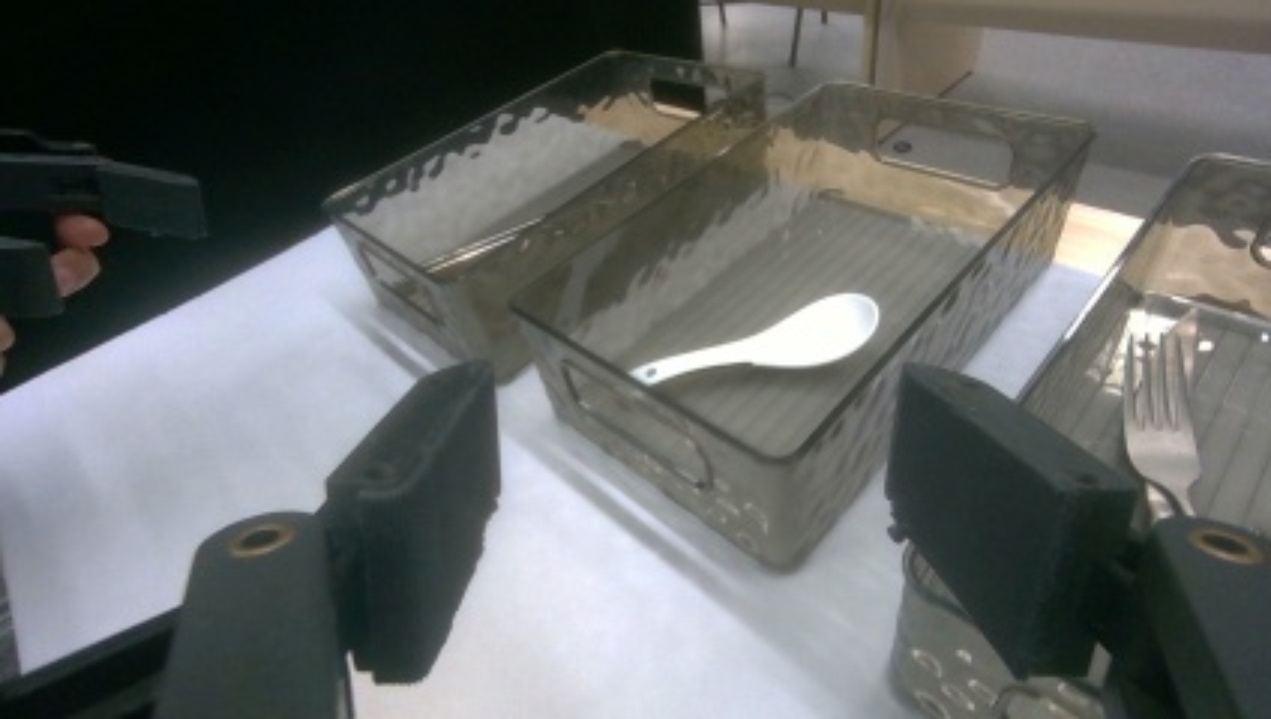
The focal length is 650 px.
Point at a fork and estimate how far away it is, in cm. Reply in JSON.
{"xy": [1152, 405], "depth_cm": 28.5}
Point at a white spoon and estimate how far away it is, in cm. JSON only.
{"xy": [822, 334], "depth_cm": 32.5}
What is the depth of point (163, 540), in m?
0.325
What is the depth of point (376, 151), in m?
0.802
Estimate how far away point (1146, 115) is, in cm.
172.3
